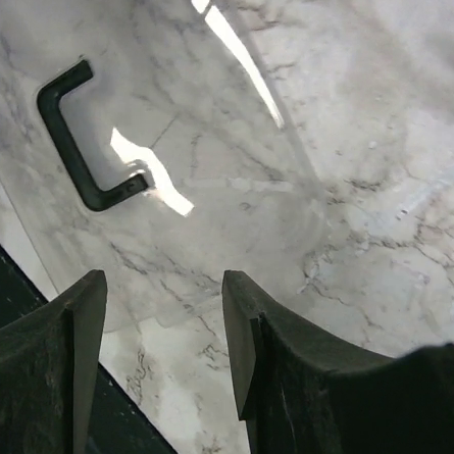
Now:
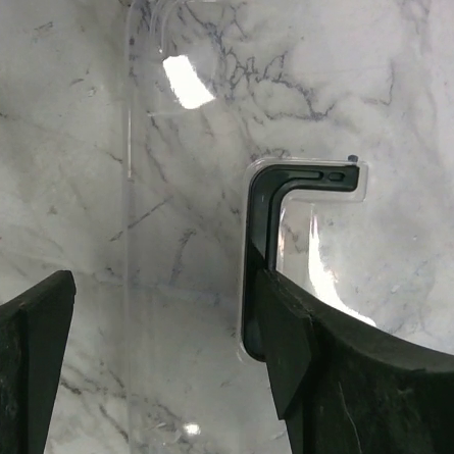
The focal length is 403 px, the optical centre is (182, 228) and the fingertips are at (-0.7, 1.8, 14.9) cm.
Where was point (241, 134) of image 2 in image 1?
[217, 54]
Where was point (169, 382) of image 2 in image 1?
[206, 254]
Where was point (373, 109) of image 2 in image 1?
[315, 5]
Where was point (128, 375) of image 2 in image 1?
[176, 255]
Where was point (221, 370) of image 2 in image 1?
[244, 239]
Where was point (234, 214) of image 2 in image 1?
[225, 114]
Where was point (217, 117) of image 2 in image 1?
[198, 47]
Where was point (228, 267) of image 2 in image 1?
[230, 155]
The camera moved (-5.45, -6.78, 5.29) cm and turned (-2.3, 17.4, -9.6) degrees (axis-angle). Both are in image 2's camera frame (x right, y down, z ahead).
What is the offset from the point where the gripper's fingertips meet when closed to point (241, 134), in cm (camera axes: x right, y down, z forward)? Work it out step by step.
Same point in image 1: (217, 54)
Lens distortion: small
Corrected for the turn = (217, 54) rotated by (2.3, -17.4, 9.6) degrees = (124, 31)
Parallax in x = 124 - 241 = -117 px
Pixels from centre = 124 - 182 = -58 px
Depth = (focal length * move right - pixels from centre * move ahead) / parallax = (403 * (-5.45) - (-58) * 5.29) / (-117) = (-2196.35 - (-306.82)) / (-117) = -1889.53 / (-117) = 16.1 cm
Right of the camera = (x - centre x) * depth / focal length = (241 - 182) * 16.1 / 403 = 2.4 cm
Down from the camera = (y - centre y) * depth / focal length = (134 - 228) * 16.1 / 403 = -3.8 cm
Offset = (right, down, depth) - fingertips = (2.4, -3.8, 16.1) - (-0.7, 1.8, 14.9) = (3.1, -5.6, 1.2) cm
Is that point where the fingertips would close? no
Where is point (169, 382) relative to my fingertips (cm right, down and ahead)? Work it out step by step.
Same point in image 1: (206, 254)
Lens distortion: small
Corrected for the turn = (206, 254) rotated by (2.3, -17.4, 9.6) degrees = (79, 232)
Parallax in y = 232 - 382 = -150 px
Pixels from centre = 232 - 228 = 4 px
Depth = (focal length * move down - pixels from centre * move ahead) / parallax = (403 * (-6.78) - 4 * 5.29) / (-150) = (-2732.34 - 21.16) / (-150) = -2753.5 / (-150) = 18.4 cm
Right of the camera = (x - centre x) * depth / focal length = (169 - 182) * 18.4 / 403 = -0.6 cm
Down from the camera = (y - centre y) * depth / focal length = (382 - 228) * 18.4 / 403 = 7.0 cm
Offset = (right, down, depth) - fingertips = (-0.6, 7.0, 18.4) - (-0.7, 1.8, 14.9) = (0.1, 5.2, 3.5) cm
Is that point where the fingertips would close? no
